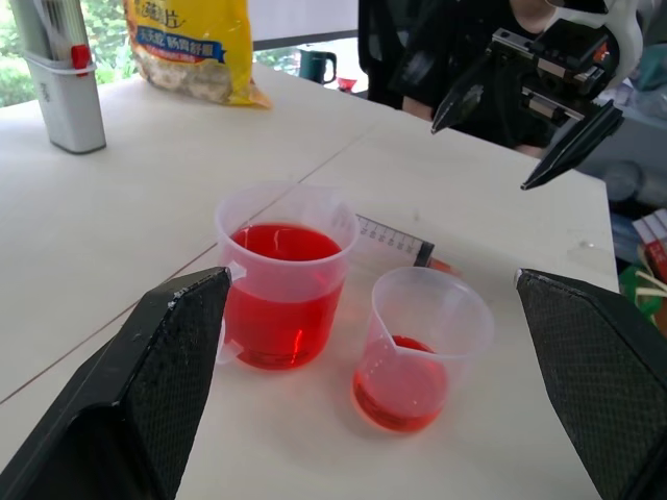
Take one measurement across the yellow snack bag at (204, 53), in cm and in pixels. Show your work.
True span ≈ 17.6 cm
Edge pixels: (133, 53), (251, 53)
Span in the image = 251 − 133 = 118 px
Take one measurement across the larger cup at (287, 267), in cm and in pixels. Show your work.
True span ≈ 13.3 cm
Edge pixels: (287, 182), (287, 368)
Span in the image = 368 − 182 = 186 px
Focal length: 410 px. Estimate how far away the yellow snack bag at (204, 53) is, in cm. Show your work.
Distance from the camera = focal length × true span ÷ span in the image = 410 × 17.6 ÷ 118 = 61.2 cm
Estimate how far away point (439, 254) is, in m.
0.426
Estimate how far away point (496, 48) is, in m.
0.283
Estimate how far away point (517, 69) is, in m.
0.284
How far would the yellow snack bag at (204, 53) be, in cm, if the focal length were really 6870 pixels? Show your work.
Distance from the camera = focal length × true span ÷ span in the image = 6870 × 17.6 ÷ 118 = 1024.7 cm
